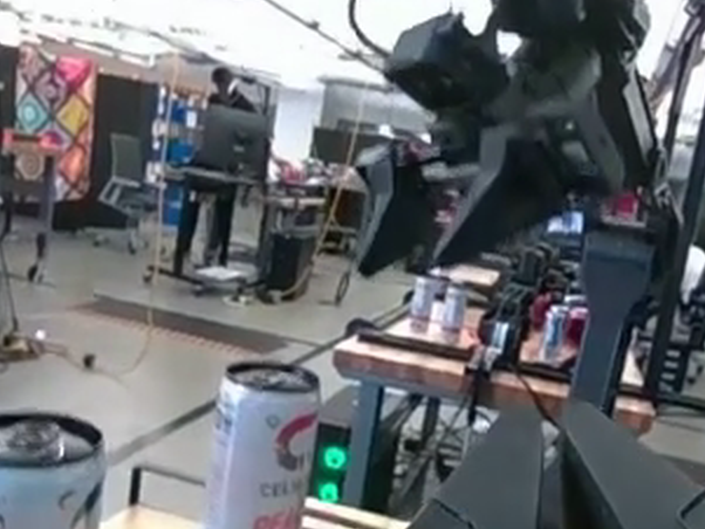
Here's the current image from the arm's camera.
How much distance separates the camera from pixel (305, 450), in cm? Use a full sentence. Pixel (305, 450) has a depth from the camera of 43.8 cm.
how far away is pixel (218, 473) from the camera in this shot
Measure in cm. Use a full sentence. The scene depth at pixel (218, 473) is 43.0 cm.
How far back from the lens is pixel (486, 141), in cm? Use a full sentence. Looking through the camera, pixel (486, 141) is about 40.5 cm away.
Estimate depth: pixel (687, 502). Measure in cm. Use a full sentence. From the lens, pixel (687, 502) is about 6.8 cm away.
